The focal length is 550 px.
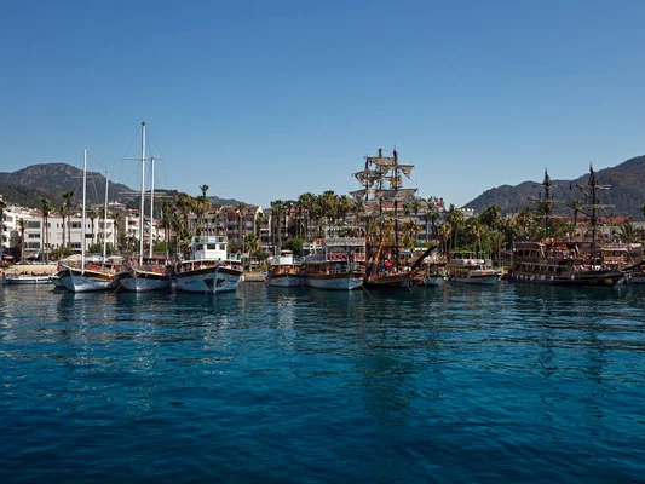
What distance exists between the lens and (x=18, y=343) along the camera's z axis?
30323 mm

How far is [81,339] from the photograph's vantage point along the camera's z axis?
1257 inches

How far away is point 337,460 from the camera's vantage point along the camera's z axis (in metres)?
13.4

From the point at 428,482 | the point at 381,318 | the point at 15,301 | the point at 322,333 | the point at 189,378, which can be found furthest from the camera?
the point at 15,301

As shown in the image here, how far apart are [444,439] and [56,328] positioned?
30.2 meters

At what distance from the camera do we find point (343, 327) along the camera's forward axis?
38562 mm

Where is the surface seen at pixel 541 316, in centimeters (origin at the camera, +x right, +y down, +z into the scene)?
(1777, 605, 4483)

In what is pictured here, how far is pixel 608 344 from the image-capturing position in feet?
99.9

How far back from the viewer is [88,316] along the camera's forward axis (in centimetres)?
4401

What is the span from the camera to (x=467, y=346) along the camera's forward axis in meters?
29.9

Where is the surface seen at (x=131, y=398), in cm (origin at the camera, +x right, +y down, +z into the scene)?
(-659, 541, 1902)

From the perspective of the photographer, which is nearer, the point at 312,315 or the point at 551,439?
the point at 551,439

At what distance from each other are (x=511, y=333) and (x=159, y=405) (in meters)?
24.1

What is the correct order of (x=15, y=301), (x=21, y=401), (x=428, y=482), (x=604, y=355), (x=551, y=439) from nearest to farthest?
(x=428, y=482), (x=551, y=439), (x=21, y=401), (x=604, y=355), (x=15, y=301)

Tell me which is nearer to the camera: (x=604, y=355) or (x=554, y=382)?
(x=554, y=382)

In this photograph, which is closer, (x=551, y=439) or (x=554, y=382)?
(x=551, y=439)

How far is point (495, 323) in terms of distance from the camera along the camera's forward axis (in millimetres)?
39981

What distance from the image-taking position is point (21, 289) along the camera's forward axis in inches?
2983

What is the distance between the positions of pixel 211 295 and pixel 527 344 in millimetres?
43369

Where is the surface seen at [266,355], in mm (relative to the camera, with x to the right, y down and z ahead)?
(-2774, 5647, 27511)

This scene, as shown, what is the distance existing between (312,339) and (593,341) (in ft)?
52.6

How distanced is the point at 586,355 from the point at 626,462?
14915 millimetres

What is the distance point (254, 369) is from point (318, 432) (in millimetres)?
9136
